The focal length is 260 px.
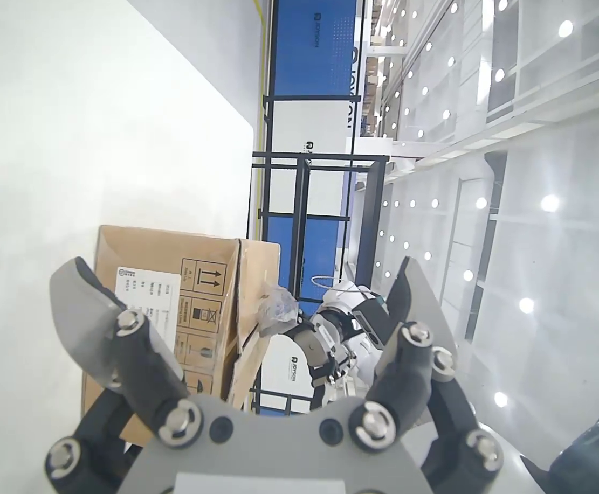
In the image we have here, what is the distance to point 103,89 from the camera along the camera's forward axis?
0.804 ft

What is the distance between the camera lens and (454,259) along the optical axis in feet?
17.99

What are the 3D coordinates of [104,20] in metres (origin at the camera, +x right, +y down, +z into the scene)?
(-0.198, -0.234, 0.231)

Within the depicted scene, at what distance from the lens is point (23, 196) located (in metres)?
0.18

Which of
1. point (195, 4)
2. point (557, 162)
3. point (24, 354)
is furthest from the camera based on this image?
point (557, 162)

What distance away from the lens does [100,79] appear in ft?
0.79

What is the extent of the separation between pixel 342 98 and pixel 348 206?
119.9 centimetres

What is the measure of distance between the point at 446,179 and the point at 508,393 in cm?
423.6

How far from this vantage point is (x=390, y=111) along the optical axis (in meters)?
5.42

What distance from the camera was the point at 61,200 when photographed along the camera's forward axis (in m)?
0.21

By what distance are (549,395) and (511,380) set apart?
510 mm

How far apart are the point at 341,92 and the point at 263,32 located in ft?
3.54

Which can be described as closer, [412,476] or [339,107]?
[412,476]

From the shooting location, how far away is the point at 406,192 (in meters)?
6.76

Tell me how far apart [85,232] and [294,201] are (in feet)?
3.16

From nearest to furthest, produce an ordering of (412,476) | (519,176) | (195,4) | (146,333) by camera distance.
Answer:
(412,476) → (146,333) → (195,4) → (519,176)

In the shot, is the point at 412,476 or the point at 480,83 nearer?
the point at 412,476

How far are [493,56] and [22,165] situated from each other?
6411mm

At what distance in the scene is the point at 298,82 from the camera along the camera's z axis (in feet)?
9.49

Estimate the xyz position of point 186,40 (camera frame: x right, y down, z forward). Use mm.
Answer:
(-666, -1231, 1429)

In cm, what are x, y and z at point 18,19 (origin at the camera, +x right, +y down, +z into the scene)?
(-21.1, -17.4, 15.2)

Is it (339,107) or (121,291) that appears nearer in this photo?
(121,291)

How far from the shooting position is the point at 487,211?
4.98 m
